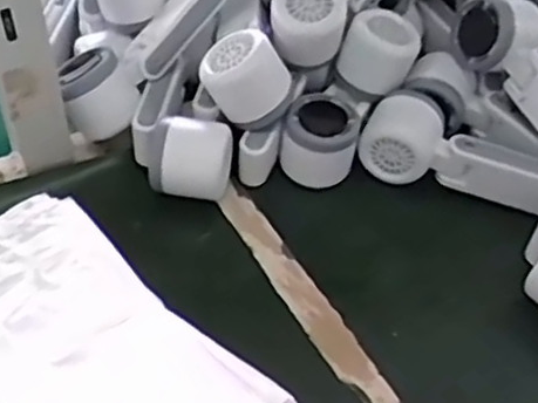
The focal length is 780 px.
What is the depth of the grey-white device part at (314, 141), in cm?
61.5
